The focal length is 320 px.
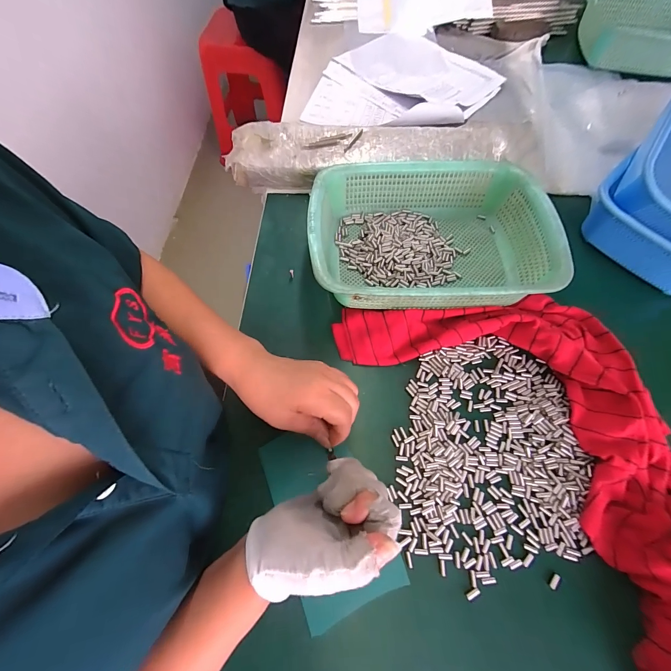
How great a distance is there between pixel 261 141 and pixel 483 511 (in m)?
0.58

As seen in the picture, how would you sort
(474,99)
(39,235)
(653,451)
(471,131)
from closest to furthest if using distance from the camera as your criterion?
(39,235) < (653,451) < (471,131) < (474,99)

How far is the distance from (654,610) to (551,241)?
372mm

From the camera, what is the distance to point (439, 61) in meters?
0.67

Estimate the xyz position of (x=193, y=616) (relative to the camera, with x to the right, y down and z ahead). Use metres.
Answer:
(-0.103, 0.203, 0.229)

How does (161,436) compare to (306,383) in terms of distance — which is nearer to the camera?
(161,436)

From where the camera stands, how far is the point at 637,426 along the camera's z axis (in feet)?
1.06

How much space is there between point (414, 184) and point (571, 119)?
376 millimetres

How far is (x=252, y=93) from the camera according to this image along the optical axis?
1.37 metres

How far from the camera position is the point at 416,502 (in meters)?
0.33

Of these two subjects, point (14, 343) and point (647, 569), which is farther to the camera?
point (647, 569)

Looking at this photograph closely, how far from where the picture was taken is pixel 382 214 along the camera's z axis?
476mm

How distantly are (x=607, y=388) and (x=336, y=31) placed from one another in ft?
2.90

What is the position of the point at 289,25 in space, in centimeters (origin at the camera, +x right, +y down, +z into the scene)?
(-15.3, -103.6, 106.0)

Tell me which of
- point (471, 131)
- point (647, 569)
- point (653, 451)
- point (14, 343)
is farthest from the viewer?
point (471, 131)

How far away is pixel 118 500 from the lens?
183 mm

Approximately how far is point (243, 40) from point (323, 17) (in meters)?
0.58

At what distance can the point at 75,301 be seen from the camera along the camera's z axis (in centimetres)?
18.7

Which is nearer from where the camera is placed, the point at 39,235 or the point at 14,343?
the point at 14,343

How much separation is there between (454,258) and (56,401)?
17.79 inches

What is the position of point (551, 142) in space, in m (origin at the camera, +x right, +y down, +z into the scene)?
(0.389, -0.348, 0.571)

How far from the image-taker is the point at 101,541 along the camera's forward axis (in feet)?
0.55

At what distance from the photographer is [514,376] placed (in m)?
0.39
